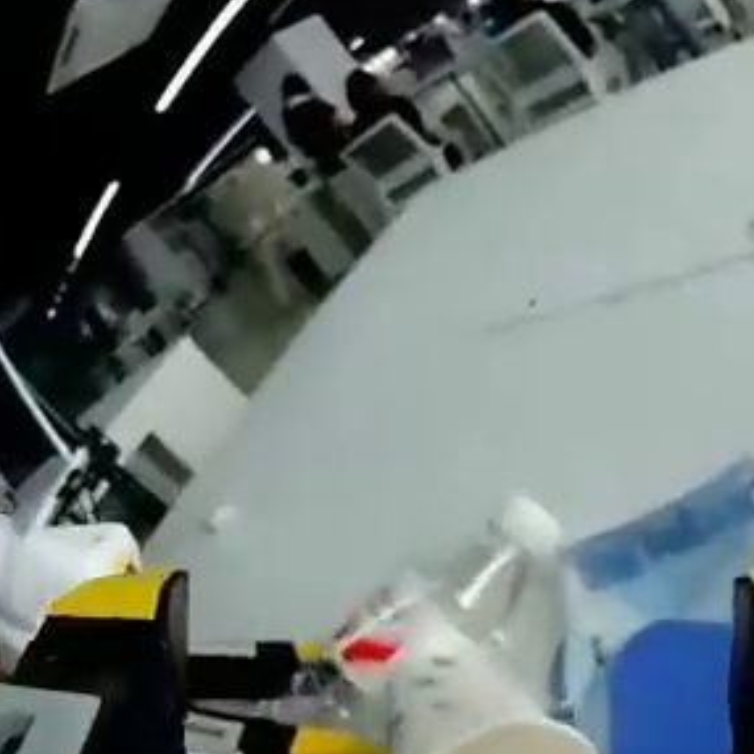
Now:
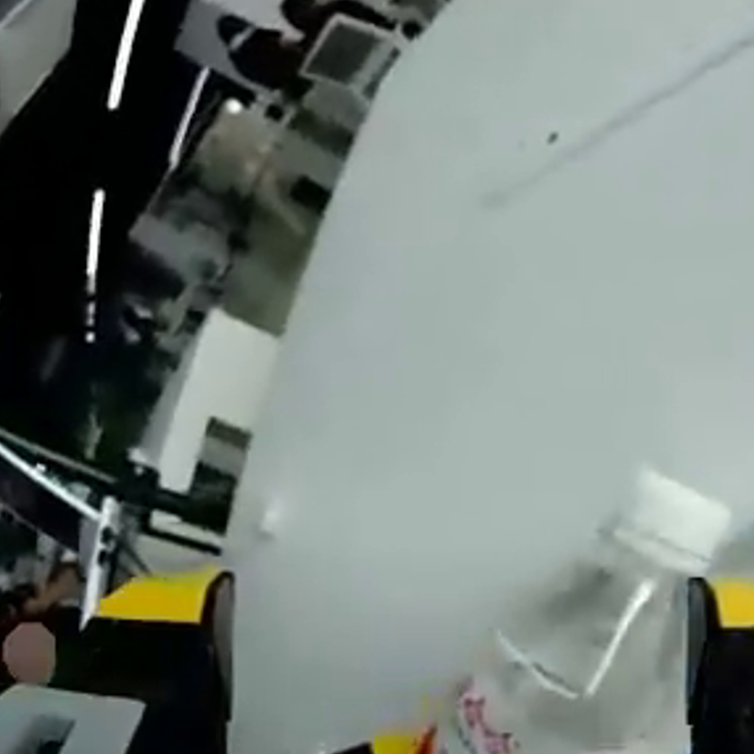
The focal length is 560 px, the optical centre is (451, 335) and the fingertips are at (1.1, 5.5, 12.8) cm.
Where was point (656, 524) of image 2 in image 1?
[519, 523]
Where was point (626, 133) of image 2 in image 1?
[579, 314]
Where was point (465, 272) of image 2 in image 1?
[439, 378]
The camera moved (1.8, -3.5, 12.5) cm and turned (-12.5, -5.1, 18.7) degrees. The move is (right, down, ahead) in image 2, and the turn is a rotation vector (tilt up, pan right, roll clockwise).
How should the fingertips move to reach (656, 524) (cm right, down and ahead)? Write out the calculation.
In image 1: (519, 523)
Lens distortion: large, but it mostly cancels out here
Without the rotation = (519, 523) rotated by (12.5, 5.1, -18.7) degrees = (602, 360)
Disparity in y = 360 - 524 = -164 px
Pixels from centre = 360 - 335 = 25 px
Depth = (focal length * move down - pixels from centre * move ahead) / disparity = (560 * (-3.5) - 25 * 12.5) / (-164) = (-1960 - 312.5) / (-164) = -2272.5 / (-164) = 13.9 cm
Right of the camera ≈ 5.5 cm
Down from the camera ≈ 5.1 cm
Offset = (right, down, depth) - fingertips = (5.5, 5.1, 13.9) - (1.1, 5.5, 12.8) = (4.4, -0.4, 1.1) cm
Would the fingertips close on that exact spot? maybe
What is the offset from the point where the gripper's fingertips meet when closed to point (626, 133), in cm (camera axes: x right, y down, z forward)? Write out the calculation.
In image 1: (579, 314)
Lens distortion: too large to triangulate
Estimated depth ≈ 27.6 cm
Right of the camera ≈ 9.4 cm
Down from the camera ≈ -10.8 cm
Offset = (right, down, depth) - fingertips = (9.4, -10.8, 27.6) - (1.1, 5.5, 12.8) = (8.3, -16.3, 14.8) cm
Would the fingertips close on that exact spot? no
